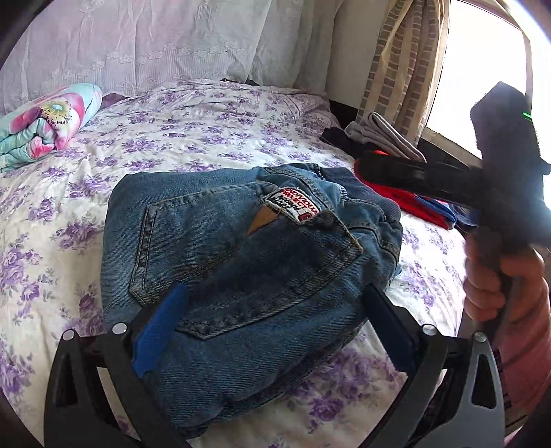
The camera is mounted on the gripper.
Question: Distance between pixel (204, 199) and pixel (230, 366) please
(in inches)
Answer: 4.0 in

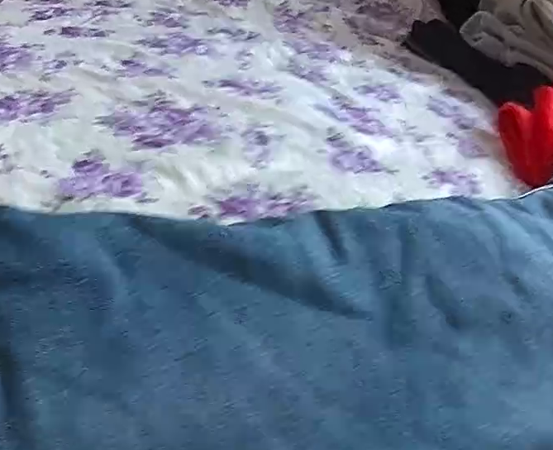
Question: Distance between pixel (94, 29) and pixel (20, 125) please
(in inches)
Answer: 8.0 in

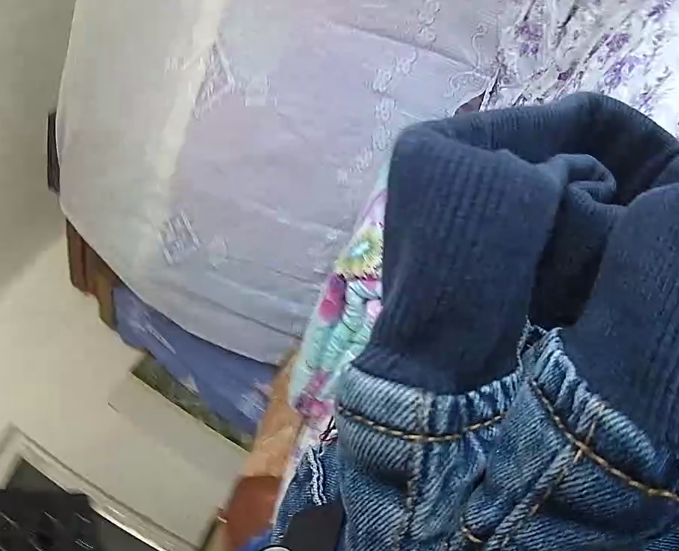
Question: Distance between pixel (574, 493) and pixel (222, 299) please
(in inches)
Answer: 51.8 in

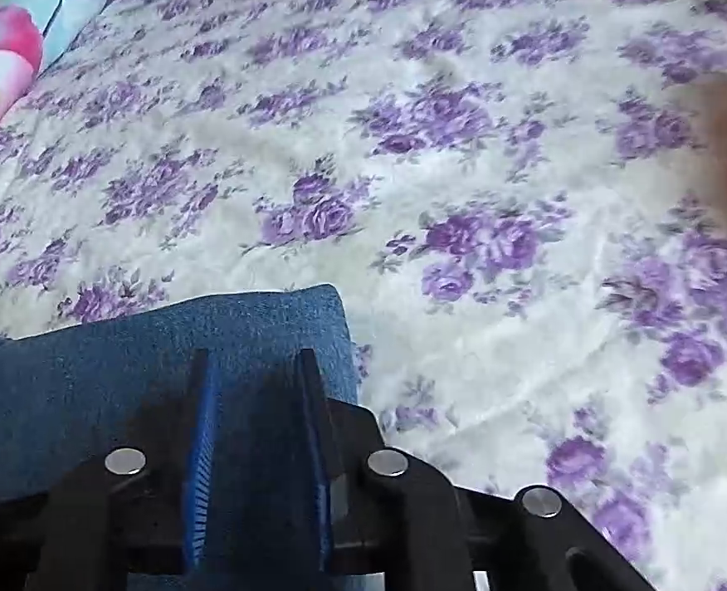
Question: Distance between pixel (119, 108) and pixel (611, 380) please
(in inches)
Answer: 15.5 in

